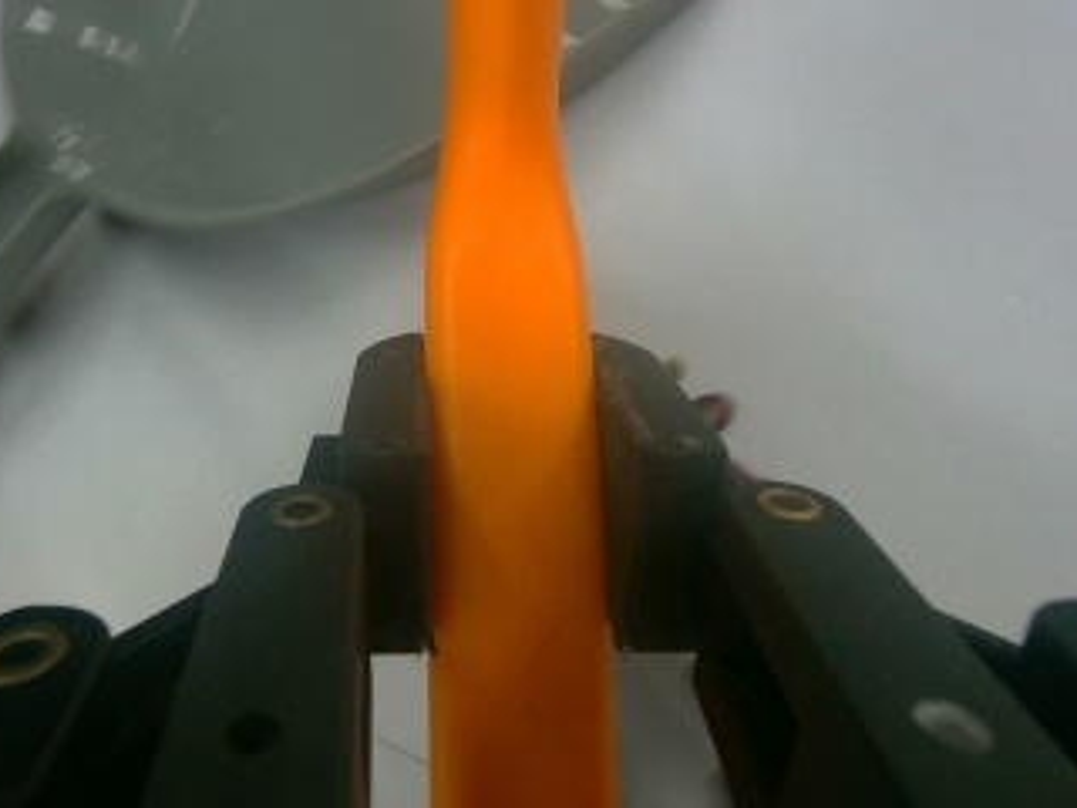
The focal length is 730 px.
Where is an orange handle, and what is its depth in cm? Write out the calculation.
Location: (523, 712)
Opposite edges: (436, 404), (590, 403)
Size in the image = √((590 - 436)² + (404 - 403)²) = 154 px
Physical size ≈ 1.7 cm
Depth = focal length × physical size / size in the image = 730 × 1.7 / 154 = 8.1 cm
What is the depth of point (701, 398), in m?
0.149
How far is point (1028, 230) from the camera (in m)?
0.137
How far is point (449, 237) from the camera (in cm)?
8.0
